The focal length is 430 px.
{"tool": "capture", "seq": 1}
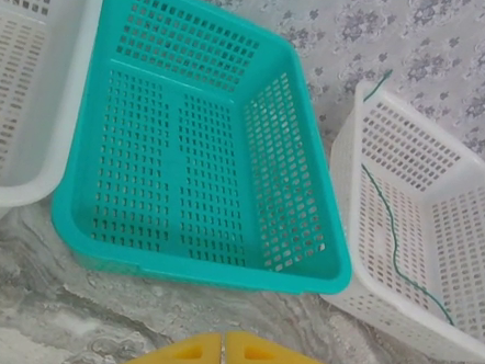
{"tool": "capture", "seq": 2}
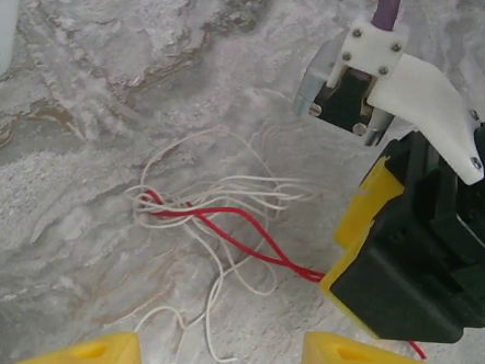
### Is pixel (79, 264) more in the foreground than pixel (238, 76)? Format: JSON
{"result": true}

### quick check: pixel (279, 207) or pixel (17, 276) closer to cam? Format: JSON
{"result": "pixel (17, 276)"}

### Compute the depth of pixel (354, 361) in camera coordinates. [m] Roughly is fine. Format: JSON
{"result_m": 0.08}

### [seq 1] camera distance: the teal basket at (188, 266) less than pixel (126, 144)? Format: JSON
{"result": true}

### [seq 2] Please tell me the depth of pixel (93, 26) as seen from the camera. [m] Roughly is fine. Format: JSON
{"result_m": 0.34}

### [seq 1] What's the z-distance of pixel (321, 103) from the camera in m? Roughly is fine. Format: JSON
{"result_m": 0.67}

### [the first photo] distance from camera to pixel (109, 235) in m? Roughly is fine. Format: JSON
{"result_m": 0.40}

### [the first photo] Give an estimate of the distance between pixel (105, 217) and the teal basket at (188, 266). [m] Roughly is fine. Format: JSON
{"result_m": 0.14}

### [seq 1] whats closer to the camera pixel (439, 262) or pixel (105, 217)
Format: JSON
{"result": "pixel (105, 217)"}

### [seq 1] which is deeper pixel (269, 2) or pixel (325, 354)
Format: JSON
{"result": "pixel (269, 2)"}

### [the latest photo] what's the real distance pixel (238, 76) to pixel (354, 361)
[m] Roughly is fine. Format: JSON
{"result_m": 0.30}

